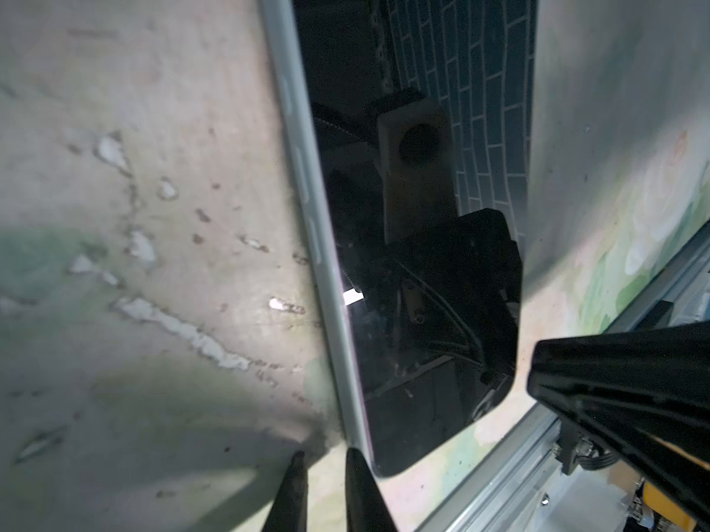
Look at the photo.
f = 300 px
- Need depth of pixel (149, 335) from the camera. Reply in plain English.
- It's roughly 5.8 cm from the lens.
- Depth of pixel (288, 325) from the viewer? Reply in plain English.
- About 7.8 cm from the camera.
- How far is pixel (228, 437) located from pixel (149, 335)? Reply in plain English.
- approx 3.4 cm
